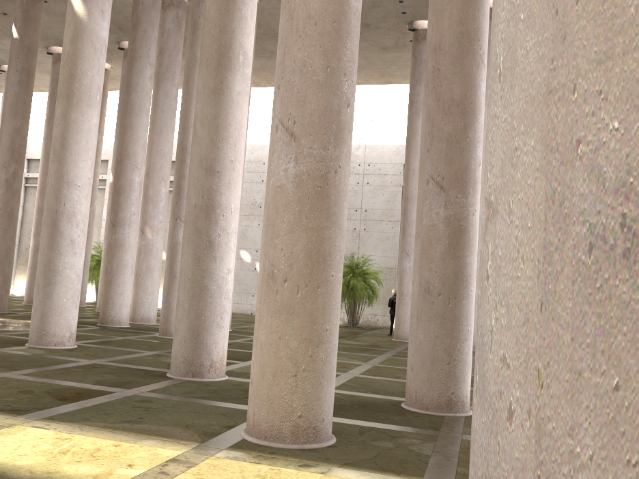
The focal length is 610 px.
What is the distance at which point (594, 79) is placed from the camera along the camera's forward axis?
3.61ft

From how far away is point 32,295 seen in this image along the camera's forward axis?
78.1 ft

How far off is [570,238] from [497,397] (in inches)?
14.0

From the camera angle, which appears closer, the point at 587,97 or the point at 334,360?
the point at 587,97

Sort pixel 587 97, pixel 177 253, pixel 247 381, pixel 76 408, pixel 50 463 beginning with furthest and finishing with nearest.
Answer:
pixel 177 253, pixel 247 381, pixel 76 408, pixel 50 463, pixel 587 97

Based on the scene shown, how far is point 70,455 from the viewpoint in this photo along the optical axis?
14.8 feet

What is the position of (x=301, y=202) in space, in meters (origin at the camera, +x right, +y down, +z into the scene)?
(-0.16, -0.33, 5.43)

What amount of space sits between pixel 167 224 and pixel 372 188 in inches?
414

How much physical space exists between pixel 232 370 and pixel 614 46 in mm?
9131

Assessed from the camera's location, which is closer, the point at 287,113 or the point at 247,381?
the point at 287,113

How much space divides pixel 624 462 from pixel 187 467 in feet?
13.1

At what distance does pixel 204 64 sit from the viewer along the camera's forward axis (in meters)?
8.93

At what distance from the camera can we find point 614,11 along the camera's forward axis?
1089 millimetres

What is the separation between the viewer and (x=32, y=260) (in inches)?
942

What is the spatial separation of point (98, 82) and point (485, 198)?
37.5 feet

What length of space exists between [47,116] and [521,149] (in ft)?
86.5

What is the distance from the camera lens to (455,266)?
293 inches

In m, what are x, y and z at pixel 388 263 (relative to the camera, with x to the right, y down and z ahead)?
(3.08, 1.05, 26.96)

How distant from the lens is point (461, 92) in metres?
7.62

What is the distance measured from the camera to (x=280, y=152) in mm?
5564

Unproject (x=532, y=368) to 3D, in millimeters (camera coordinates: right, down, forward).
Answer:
(398, 242, 1139)

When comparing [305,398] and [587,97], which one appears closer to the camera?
[587,97]

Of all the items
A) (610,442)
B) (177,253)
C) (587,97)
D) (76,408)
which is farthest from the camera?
(177,253)
